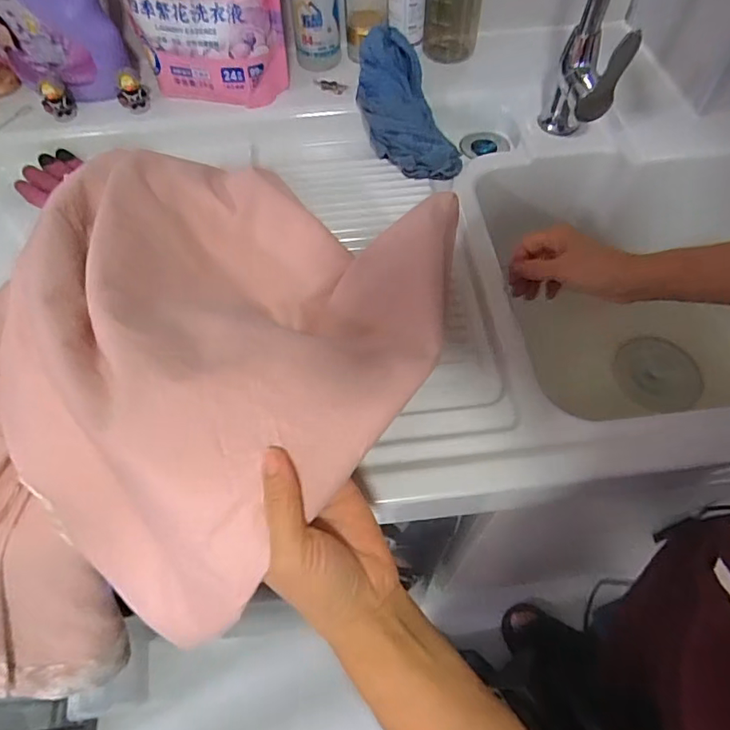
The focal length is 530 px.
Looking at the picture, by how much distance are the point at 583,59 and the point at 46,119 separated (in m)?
0.656

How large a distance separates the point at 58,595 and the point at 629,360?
2.258 feet

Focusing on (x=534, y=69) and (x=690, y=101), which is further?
(x=534, y=69)

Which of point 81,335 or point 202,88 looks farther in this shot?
point 202,88

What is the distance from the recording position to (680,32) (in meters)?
0.633

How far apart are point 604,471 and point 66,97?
0.745m

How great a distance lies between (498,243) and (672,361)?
0.279 meters

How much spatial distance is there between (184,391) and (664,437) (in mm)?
372

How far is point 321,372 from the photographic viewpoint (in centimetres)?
33.7

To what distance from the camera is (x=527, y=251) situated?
0.508 metres

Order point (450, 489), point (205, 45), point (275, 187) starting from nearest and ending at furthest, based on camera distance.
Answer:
point (450, 489) → point (275, 187) → point (205, 45)

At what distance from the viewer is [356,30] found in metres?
0.669

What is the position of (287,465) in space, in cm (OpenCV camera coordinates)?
(-4.2, 5.4, 29.9)

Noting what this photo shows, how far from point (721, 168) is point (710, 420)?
0.362 m

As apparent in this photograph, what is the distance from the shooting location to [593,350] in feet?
2.359

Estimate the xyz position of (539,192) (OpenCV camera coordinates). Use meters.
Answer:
(0.221, -0.221, 0.652)

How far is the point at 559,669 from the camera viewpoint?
1.072 meters

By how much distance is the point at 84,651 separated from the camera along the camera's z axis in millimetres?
516

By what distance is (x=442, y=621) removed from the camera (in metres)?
1.199

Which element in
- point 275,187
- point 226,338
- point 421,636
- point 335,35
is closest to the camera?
point 421,636

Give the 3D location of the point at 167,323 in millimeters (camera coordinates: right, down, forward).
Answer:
(-141, -32, 379)

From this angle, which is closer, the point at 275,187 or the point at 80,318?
the point at 80,318

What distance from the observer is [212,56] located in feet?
1.977
